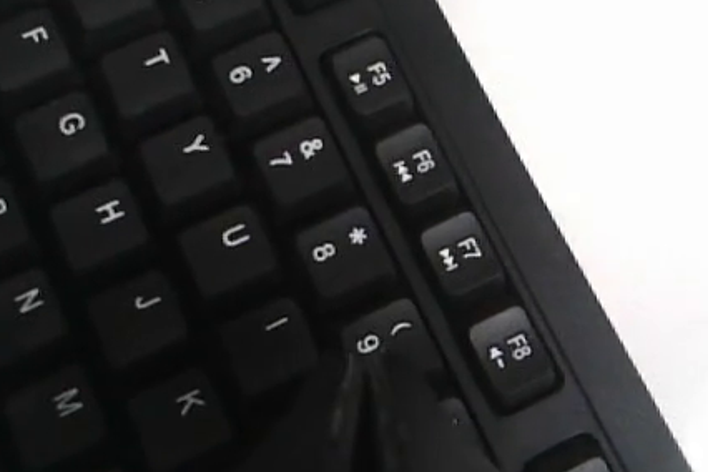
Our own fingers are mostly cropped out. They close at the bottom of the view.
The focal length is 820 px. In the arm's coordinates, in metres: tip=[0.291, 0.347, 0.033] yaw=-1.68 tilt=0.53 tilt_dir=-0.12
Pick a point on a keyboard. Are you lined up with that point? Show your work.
Keyboard: pixel (178, 175)
Spot straight below the gripper: (357, 444)
Gap right in the picture ≈ -0.034 m
Gap up in the picture ≈ 0.048 m
Picture right, in the arm's axes = (cos(yaw), sin(yaw)) = (cos(-1.68), sin(-1.68)) = (-0.109, -0.994)
Picture up, in the arm's axes = (-sin(yaw), cos(yaw)) = (0.994, -0.109)
Move = gap right · picture right + gap up · picture up = -0.034 · (-0.109, -0.994) + 0.048 · (0.994, -0.109) = (0.051, 0.029) m
Goal = tip + move = (0.291, 0.347) + (0.051, 0.029) = (0.342, 0.376) m
Length of the move = √(0.051² + 0.029²) = 0.059 m
Lined up (within 0.02 m)? 0.059 ≥ 0.02, so no
